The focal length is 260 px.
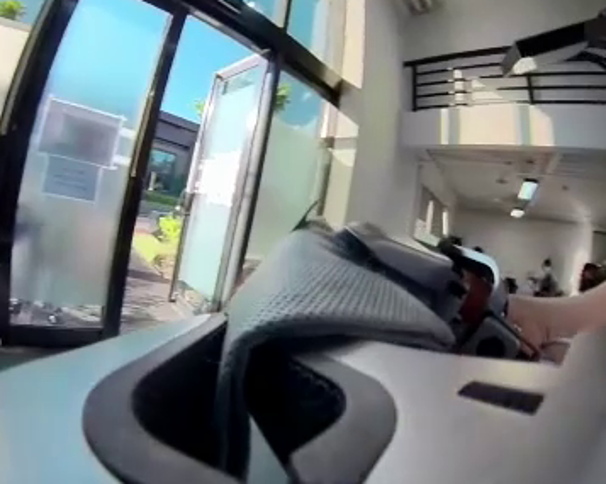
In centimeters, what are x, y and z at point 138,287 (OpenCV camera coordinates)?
(-151.0, 49.0, 210.1)

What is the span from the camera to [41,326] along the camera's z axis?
94.4 centimetres

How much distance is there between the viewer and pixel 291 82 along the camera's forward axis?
1897mm

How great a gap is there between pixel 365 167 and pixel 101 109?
2.225 m

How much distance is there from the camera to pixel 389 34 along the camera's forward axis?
2.429 m

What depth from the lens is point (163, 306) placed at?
207.2 centimetres

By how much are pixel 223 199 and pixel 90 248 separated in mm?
1006

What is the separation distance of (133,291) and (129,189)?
1350 millimetres

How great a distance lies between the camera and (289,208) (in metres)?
2.209

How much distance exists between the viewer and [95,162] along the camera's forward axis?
990mm

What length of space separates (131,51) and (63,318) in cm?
160.3

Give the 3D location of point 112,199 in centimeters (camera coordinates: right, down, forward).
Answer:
(-100.8, -20.3, 111.3)

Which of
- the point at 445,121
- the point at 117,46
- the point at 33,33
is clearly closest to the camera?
the point at 33,33

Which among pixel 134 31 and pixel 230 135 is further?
pixel 230 135

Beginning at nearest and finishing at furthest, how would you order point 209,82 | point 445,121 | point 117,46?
point 117,46
point 209,82
point 445,121

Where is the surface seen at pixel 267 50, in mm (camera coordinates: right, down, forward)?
(-196, -1434, 1600)

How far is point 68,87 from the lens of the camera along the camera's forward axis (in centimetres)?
76.6

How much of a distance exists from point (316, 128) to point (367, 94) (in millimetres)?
614

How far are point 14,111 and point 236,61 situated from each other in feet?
5.494

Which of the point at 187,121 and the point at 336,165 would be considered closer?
the point at 187,121

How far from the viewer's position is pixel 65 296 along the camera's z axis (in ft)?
3.398

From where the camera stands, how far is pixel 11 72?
0.507 meters

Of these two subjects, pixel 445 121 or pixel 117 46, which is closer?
pixel 117 46
